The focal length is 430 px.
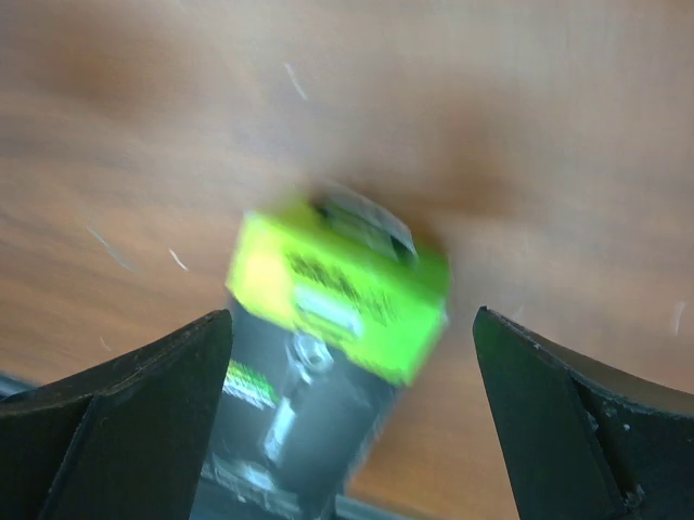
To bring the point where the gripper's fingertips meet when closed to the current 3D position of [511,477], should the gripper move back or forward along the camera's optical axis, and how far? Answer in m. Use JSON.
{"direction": "back", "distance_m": 0.035}

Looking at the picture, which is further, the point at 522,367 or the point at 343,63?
the point at 343,63

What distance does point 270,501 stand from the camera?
0.27 meters

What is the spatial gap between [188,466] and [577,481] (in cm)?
9.2

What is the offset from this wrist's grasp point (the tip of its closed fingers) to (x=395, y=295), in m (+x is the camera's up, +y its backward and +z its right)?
(0.005, -0.040, 0.019)

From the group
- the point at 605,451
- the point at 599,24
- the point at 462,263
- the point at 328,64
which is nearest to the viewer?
the point at 605,451

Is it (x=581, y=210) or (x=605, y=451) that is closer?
(x=605, y=451)

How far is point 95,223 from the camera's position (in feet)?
0.91

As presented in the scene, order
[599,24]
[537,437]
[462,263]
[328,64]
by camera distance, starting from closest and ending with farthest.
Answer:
[537,437]
[599,24]
[328,64]
[462,263]

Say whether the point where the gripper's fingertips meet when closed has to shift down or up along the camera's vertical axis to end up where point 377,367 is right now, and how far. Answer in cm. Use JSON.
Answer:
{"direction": "down", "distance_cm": 3.1}

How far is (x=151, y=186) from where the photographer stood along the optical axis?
0.845 feet

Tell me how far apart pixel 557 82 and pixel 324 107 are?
0.358 feet

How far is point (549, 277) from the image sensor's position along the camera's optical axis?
0.736 ft

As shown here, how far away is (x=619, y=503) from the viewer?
0.231 ft

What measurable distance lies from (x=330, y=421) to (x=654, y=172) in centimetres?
19.9

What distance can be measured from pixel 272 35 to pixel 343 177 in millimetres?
77

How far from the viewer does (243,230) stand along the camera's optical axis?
0.26m

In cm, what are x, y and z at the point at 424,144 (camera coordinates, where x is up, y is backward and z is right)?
(6.1, -21.2, 3.4)

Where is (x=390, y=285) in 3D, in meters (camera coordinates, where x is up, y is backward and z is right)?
(-0.008, -0.189, 0.015)

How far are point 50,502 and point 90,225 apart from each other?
0.850 feet

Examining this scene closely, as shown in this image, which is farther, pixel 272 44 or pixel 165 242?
pixel 165 242

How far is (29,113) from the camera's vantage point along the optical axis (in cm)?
25.6

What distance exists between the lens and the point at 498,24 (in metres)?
0.18

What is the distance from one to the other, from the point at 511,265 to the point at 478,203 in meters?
0.04

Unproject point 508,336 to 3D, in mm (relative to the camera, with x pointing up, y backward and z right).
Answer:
(-19, -117, 42)

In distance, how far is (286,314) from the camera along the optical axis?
0.21 m

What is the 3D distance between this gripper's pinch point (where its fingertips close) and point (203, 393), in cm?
5.4
